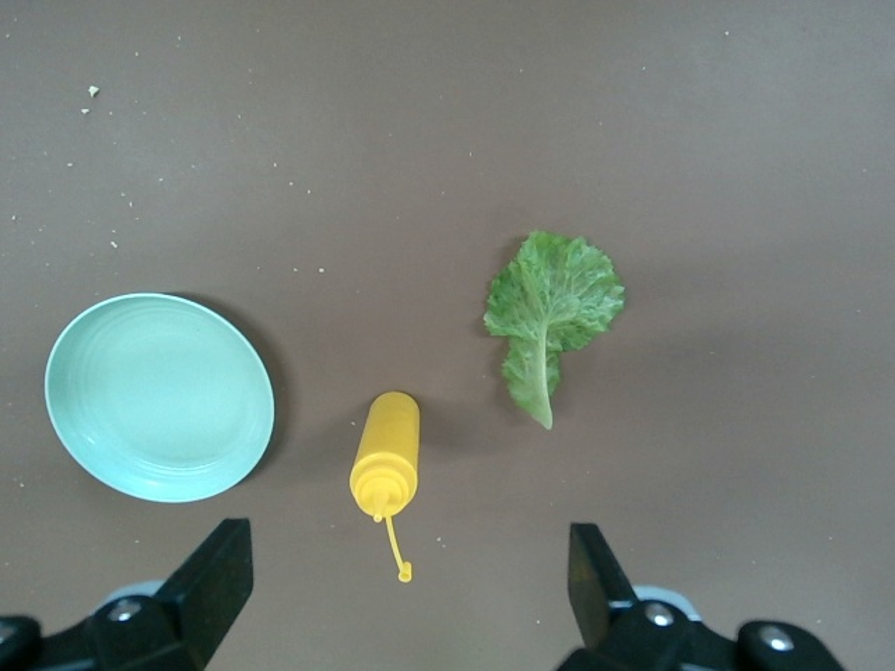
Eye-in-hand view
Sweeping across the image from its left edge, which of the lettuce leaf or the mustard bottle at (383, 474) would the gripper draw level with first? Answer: the mustard bottle
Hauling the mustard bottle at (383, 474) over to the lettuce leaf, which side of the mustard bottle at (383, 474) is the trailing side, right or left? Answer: left
